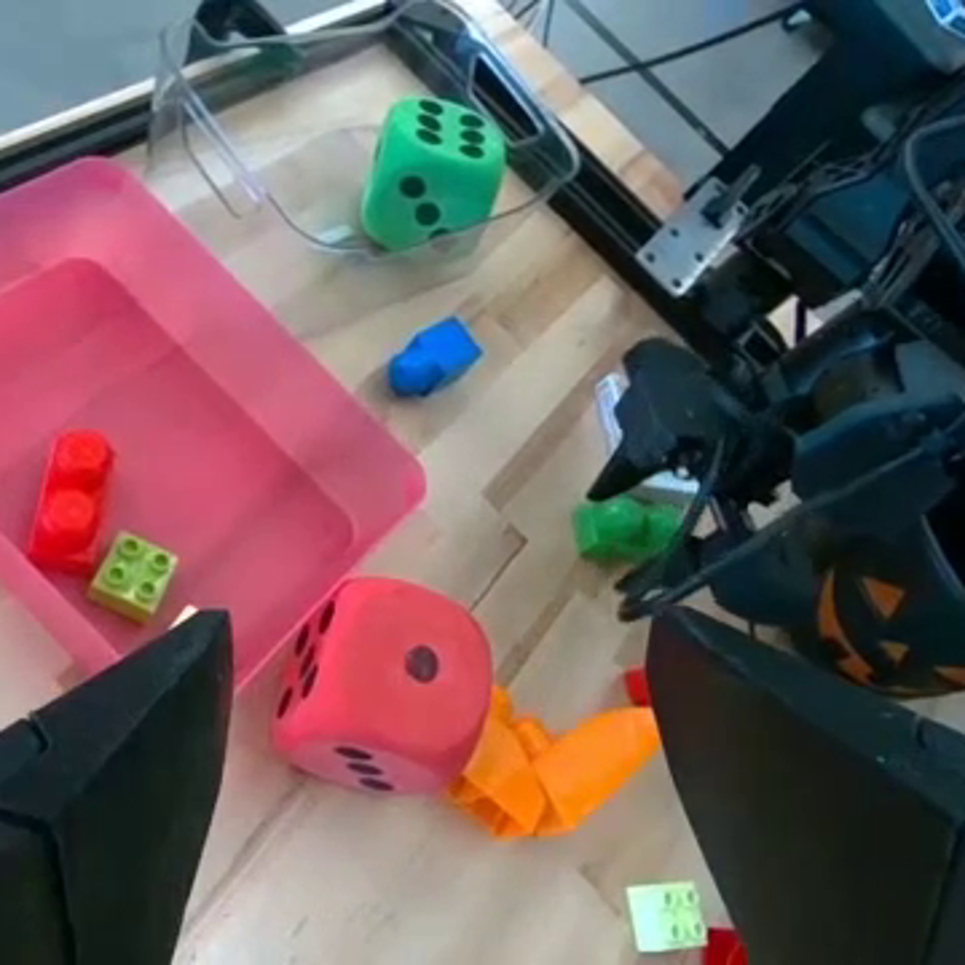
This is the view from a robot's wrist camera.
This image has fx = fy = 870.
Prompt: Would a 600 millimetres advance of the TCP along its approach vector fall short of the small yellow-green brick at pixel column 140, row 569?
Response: no

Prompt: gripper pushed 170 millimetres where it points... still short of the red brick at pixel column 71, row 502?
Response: yes

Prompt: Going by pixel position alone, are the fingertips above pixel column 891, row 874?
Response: yes

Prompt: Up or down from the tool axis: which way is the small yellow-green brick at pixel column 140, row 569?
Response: down

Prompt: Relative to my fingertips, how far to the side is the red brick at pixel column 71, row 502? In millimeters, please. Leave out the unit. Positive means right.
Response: -149

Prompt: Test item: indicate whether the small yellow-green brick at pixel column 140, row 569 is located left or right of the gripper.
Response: left

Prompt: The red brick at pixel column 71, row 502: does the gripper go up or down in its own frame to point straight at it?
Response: down

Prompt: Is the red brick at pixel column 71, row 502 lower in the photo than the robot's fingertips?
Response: no

